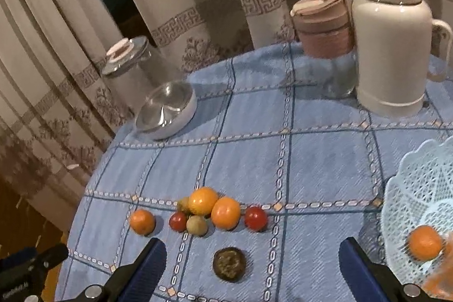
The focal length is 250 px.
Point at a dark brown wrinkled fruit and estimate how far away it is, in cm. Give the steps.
Pixel: (229, 262)
Edges: (212, 264), (246, 264)
Size in pixels = 246 - 212 = 34 px
Actual size ≈ 3.9 cm
Depth = focal length × actual size / size in pixels = 250 × 3.9 / 34 = 28.7 cm
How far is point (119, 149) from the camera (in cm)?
48.6
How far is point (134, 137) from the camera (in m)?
0.509
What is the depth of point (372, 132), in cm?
32.3
